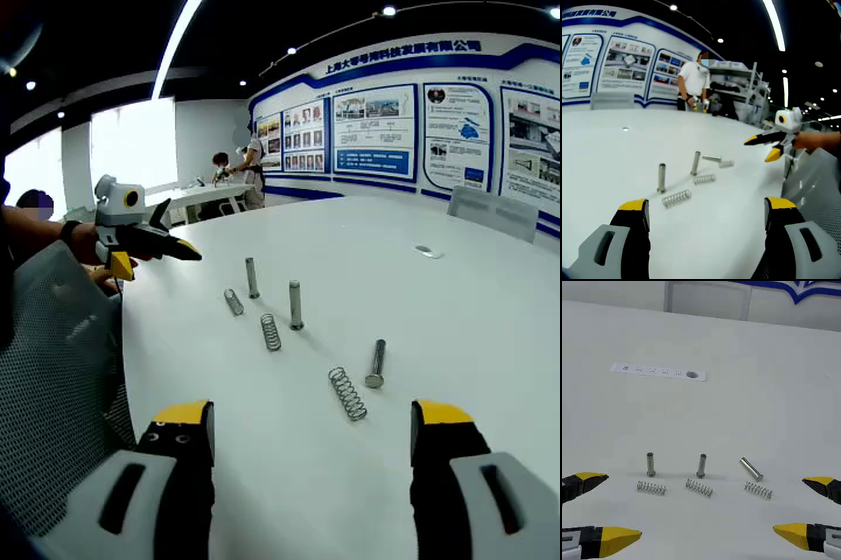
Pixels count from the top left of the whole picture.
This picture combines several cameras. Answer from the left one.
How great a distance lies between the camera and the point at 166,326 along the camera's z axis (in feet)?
1.00

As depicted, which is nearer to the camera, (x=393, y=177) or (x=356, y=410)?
(x=356, y=410)

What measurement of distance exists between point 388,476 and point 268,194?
453.0cm

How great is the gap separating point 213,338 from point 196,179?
3.47 metres

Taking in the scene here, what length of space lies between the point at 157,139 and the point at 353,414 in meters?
4.63

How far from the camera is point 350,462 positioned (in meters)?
0.14

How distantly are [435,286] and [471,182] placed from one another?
6.543 feet

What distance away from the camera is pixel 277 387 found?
21.0 centimetres

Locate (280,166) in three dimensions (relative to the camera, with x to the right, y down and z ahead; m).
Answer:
(-0.035, -1.895, 3.808)

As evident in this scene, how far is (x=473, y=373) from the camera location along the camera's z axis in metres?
0.18

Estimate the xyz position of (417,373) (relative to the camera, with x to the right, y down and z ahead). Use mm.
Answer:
(131, 92, 200)

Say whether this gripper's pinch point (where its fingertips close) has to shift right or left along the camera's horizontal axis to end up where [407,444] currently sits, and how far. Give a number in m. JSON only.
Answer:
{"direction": "right", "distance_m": 0.072}

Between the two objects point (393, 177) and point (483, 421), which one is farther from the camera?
point (393, 177)

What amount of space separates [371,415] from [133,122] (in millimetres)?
4728

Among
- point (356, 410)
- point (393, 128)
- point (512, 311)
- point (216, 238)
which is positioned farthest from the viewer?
point (393, 128)

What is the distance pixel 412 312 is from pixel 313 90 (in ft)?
11.66

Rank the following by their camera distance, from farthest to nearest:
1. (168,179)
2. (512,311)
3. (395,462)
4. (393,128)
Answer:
(168,179), (393,128), (512,311), (395,462)

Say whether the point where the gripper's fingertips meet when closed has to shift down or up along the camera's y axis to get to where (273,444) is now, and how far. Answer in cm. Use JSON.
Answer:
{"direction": "down", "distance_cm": 6.0}

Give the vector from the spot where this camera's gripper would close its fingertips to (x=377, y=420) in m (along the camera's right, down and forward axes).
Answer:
(0.054, 0.049, 0.043)

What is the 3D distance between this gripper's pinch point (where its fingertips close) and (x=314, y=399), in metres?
0.08

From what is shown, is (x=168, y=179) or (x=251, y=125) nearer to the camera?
(x=168, y=179)

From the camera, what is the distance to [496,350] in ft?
0.65

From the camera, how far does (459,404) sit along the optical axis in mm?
155

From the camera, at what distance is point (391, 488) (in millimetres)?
109

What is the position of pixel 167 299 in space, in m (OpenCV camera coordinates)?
(-0.184, 0.030, 0.371)

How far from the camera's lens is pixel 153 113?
3.10 m

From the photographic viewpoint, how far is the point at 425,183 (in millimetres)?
1929
